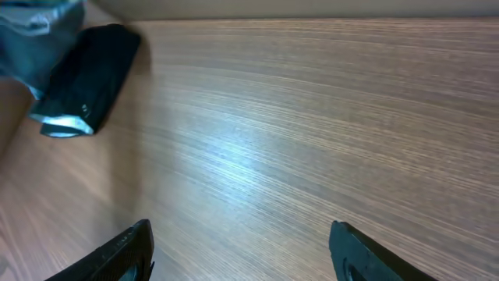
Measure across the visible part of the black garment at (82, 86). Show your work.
Actual span ≈ 29.4 cm
Edges: (55, 137), (116, 24)
Apparent span = √((116 - 55)² + (137 - 24)²) = 128 px
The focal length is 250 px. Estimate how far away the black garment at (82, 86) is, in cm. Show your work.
Distance from the camera = focal length · actual span / apparent span = 250 · 29.4 / 128 = 57.4 cm
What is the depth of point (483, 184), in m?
0.215
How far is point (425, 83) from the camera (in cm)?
26.2
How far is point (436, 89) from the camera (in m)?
0.255
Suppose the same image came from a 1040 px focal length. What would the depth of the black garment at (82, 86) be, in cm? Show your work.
Distance from the camera = focal length · actual span / apparent span = 1040 · 29.4 / 128 = 238.9 cm
